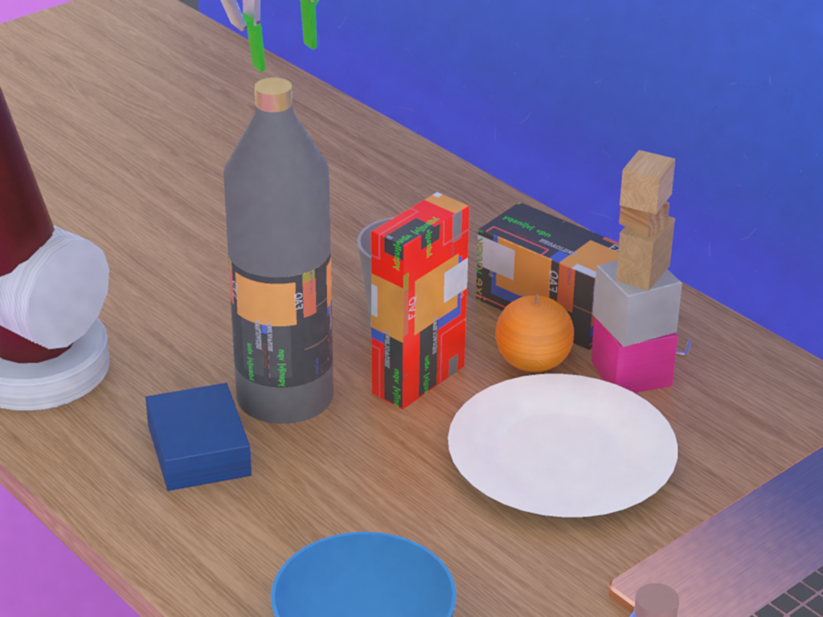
estimated depth of the box at (419, 299) (m)	1.57
camera-to-surface at (652, 408) distance (m)	1.60
viewer distance to the block at (636, 306) (m)	1.58
measured depth of the surface at (628, 469) (m)	1.54
farther of the surface at (235, 28) and the surface at (561, 229)	surface at (235, 28)
